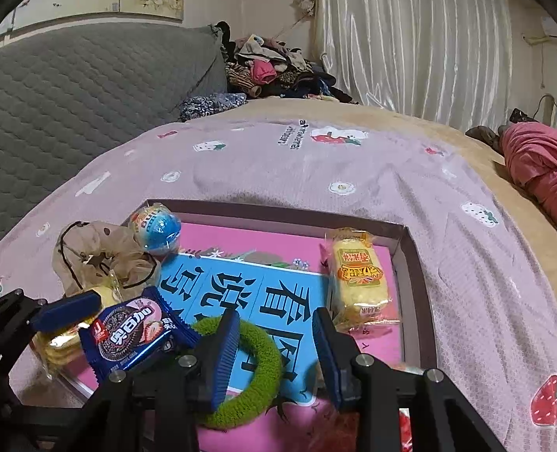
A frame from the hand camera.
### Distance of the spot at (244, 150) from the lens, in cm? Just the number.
44.7

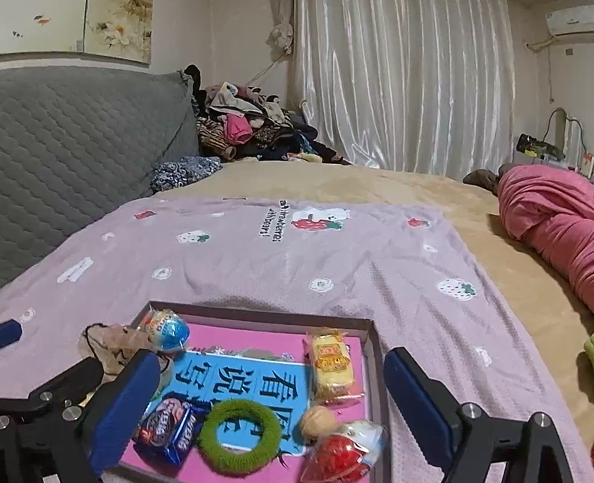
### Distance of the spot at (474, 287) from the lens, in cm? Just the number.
44.2

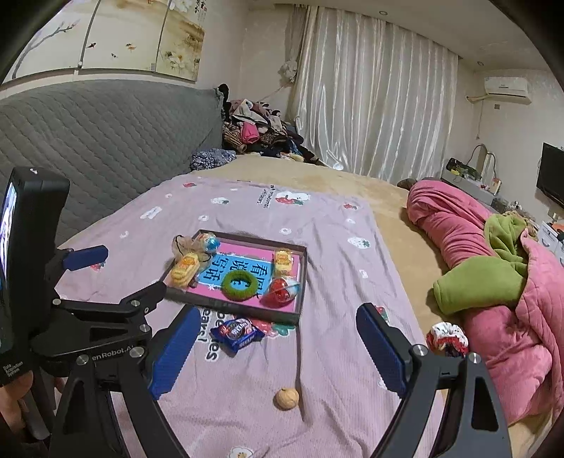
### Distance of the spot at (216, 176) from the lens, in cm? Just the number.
110.2

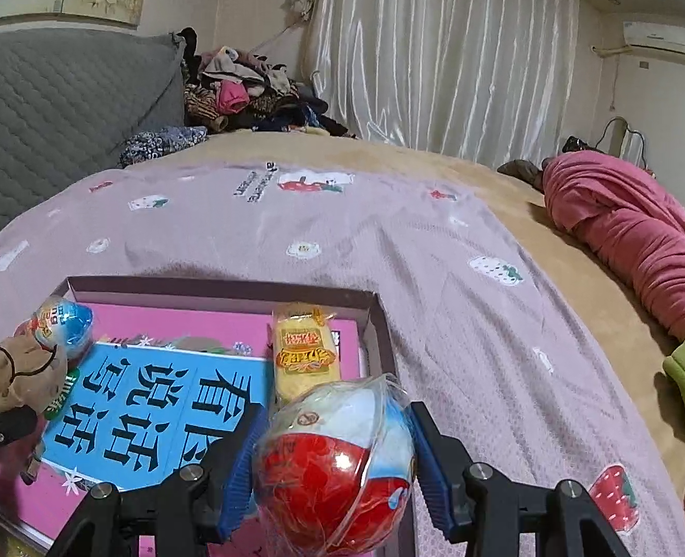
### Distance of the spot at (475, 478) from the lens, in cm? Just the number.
6.3

